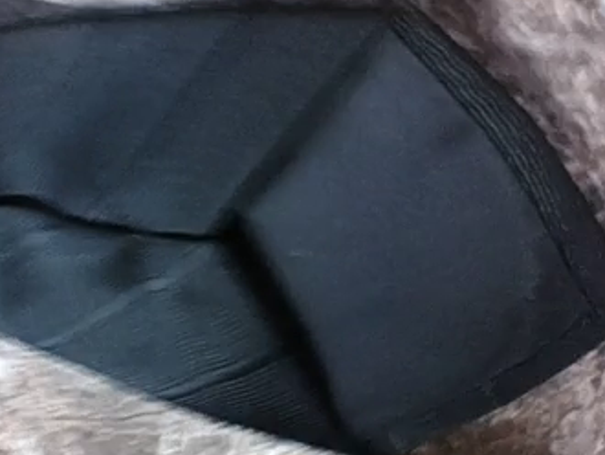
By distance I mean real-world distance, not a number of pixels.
Input: Any idea how far the point at (145, 255) is from the point at (516, 340)? Answer in a sentence.
Output: A string stretched from the point at (145, 255) to the point at (516, 340) would measure 6.2 centimetres.
Input: Camera-to-point at (164, 233) range? Answer in a sentence.
Output: The range from the camera to the point at (164, 233) is 10.2 centimetres.
Input: Depth of the point at (250, 353) from the viewer? Tell me briefly.
Output: The point at (250, 353) sits 10.4 centimetres from the camera.
Input: Which of the point at (145, 255) and the point at (567, 88) is at the greater distance from the camera? Answer in a sentence.
Output: Of the two, the point at (145, 255) and the point at (567, 88), the farther is the point at (145, 255).
Input: Depth of the point at (182, 217) from the viewer? Answer in a sentence.
Output: The image puts the point at (182, 217) at a depth of 10.0 centimetres.
Input: Range to the point at (422, 279)? Tell me briefly.
Output: The depth of the point at (422, 279) is 9.0 centimetres.
